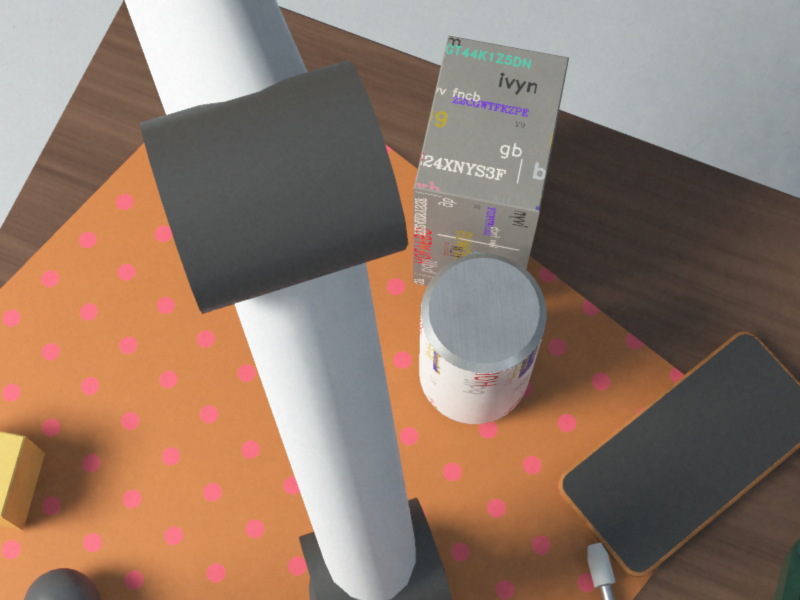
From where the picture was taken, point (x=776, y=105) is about 174 cm away.
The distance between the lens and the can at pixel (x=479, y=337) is 74 cm.
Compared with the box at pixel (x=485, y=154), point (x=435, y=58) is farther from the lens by 102 cm.
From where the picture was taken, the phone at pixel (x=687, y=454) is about 83 cm away.
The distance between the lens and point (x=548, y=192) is 90 cm.
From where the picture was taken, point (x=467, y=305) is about 74 cm away.
